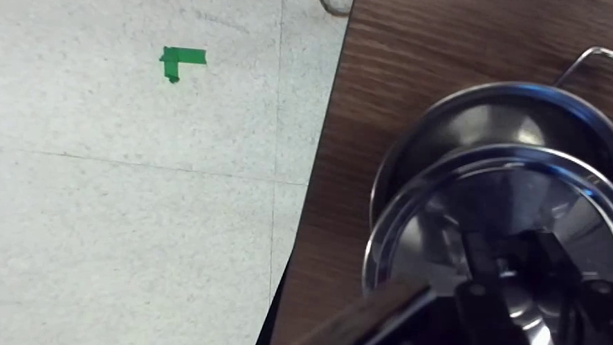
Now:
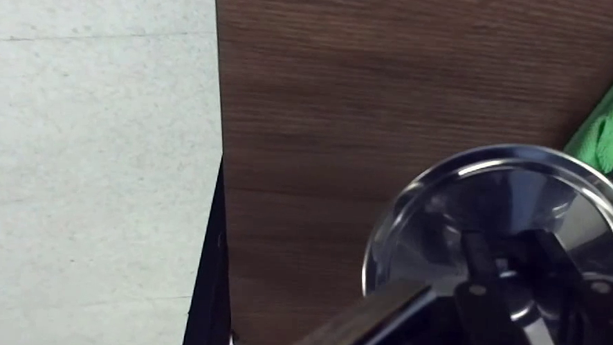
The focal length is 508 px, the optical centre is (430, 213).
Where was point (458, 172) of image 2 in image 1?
moved
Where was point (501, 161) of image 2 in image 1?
moved
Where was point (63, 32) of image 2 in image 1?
[115, 156]
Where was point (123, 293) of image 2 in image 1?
out of view
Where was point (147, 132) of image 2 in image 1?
[167, 259]
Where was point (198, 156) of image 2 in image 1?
[210, 289]
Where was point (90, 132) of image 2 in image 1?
[111, 249]
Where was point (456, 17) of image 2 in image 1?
out of view
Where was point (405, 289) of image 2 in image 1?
on the gripper
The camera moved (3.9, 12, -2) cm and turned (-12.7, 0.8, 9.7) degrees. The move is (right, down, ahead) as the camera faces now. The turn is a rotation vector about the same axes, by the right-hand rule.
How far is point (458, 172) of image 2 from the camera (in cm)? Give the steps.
Match in image 1: it moved, so can't triangulate
Depth ≈ 17.3 cm
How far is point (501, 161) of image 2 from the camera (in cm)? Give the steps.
Match in image 1: it moved, so can't triangulate
Depth ≈ 17.3 cm
